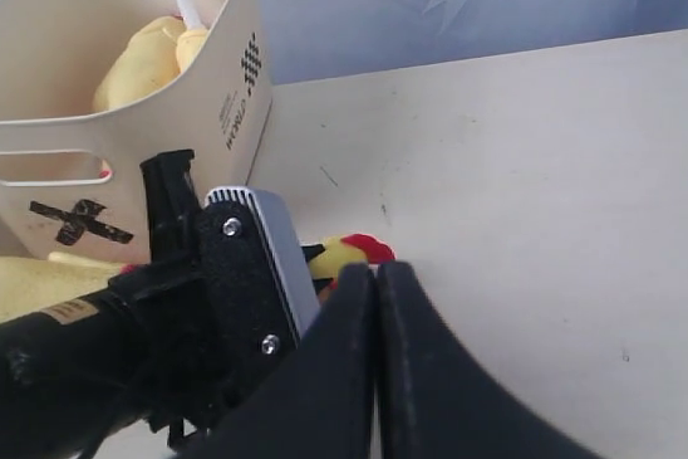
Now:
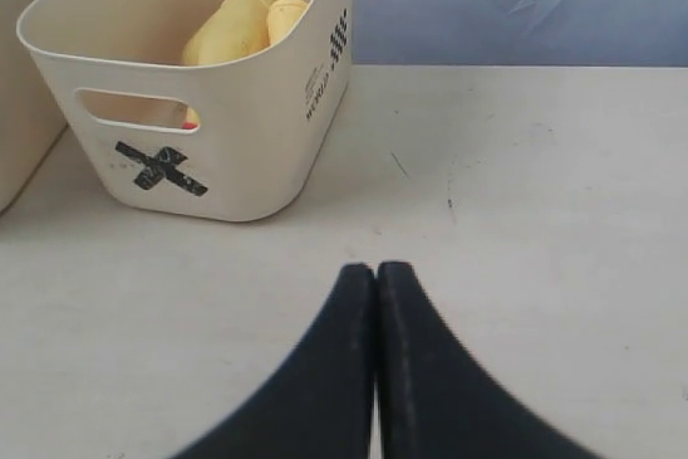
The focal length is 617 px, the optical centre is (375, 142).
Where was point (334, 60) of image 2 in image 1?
[250, 85]
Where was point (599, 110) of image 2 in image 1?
[517, 95]
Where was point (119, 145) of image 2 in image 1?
[33, 205]
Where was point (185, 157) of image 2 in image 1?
[103, 207]
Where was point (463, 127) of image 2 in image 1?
[390, 131]
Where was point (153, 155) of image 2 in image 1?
[70, 209]
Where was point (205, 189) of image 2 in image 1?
[130, 236]
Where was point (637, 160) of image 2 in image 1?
[557, 138]
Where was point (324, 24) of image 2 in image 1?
[232, 50]
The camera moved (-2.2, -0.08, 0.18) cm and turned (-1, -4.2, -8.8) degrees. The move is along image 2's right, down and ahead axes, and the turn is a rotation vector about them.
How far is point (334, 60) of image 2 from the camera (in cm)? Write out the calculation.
Same point in image 1: (250, 85)
Lens distortion: small
With the camera's turn undone = (250, 85) rotated by (1, 4.2, 8.8) degrees = (307, 60)
Disparity in x = 307 - 334 = -27 px
Pixels from centre = 307 - 375 = -68 px
Depth = (focal length * move right - pixels from centre * move ahead) / disparity = (617 * (-2.2) - (-68) * 0.18) / (-27) = (-1357.4 - (-12.24)) / (-27) = -1345.16 / (-27) = 49.8 cm
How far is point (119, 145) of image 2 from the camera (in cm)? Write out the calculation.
Same point in image 1: (33, 205)
Lens distortion: small
With the camera's turn undone = (33, 205) rotated by (1, 4.2, 8.8) degrees = (86, 144)
Disparity in x = 86 - 119 = -33 px
Pixels from centre = 86 - 375 = -289 px
Depth = (focal length * move right - pixels from centre * move ahead) / disparity = (617 * (-2.2) - (-289) * 0.18) / (-33) = (-1357.4 - (-52.02)) / (-33) = -1305.38 / (-33) = 39.6 cm
